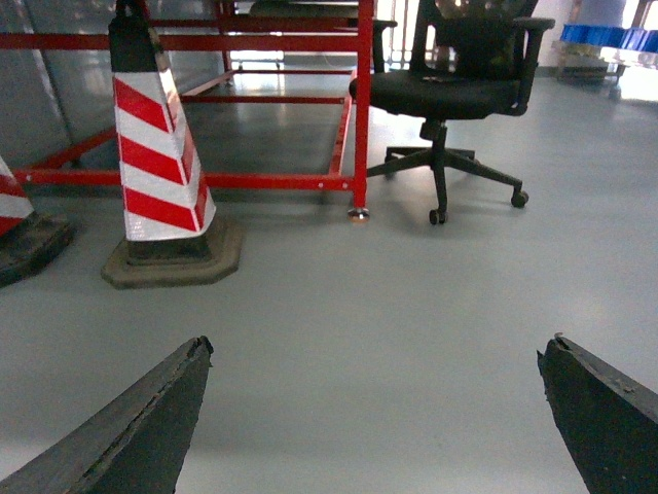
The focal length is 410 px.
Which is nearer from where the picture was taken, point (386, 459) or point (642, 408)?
point (642, 408)

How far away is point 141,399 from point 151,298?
1077mm

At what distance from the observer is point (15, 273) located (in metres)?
1.11

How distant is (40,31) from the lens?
1.68 metres

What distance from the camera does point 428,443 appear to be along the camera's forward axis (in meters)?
0.73

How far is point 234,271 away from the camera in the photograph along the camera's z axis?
1.17 metres

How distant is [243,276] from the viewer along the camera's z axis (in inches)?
45.27

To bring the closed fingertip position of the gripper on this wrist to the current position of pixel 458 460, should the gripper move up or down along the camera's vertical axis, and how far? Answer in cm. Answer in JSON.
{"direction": "down", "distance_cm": 32.4}

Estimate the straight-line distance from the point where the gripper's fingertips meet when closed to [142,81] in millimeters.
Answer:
1070

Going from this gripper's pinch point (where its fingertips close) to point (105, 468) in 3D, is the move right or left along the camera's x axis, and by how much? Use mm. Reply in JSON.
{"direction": "left", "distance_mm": 46}

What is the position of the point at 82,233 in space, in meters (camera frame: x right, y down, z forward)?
(-0.831, -0.078, 1.367)

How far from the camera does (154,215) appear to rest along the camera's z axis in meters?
1.09

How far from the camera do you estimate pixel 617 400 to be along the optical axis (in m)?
0.07

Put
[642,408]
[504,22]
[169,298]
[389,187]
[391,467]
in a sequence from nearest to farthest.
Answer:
[642,408]
[391,467]
[169,298]
[504,22]
[389,187]

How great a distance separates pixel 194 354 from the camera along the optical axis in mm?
95

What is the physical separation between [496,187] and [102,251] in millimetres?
1475

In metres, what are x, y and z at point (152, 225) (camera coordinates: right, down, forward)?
(-0.482, -0.082, 1.101)

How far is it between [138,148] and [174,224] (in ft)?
0.69

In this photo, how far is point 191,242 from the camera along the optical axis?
1134mm

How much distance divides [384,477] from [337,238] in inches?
31.01

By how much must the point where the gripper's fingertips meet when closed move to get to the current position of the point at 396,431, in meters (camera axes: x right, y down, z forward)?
(0.104, 0.294, 0.643)

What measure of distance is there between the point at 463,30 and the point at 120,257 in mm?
1402

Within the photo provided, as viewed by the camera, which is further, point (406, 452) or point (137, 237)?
point (137, 237)

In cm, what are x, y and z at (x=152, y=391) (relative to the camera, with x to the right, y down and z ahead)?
(-3.5, 2.6, 8.1)

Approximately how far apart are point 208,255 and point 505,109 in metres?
1.04

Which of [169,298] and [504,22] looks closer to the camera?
[169,298]

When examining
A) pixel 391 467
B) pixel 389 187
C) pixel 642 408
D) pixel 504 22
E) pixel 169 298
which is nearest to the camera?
pixel 642 408
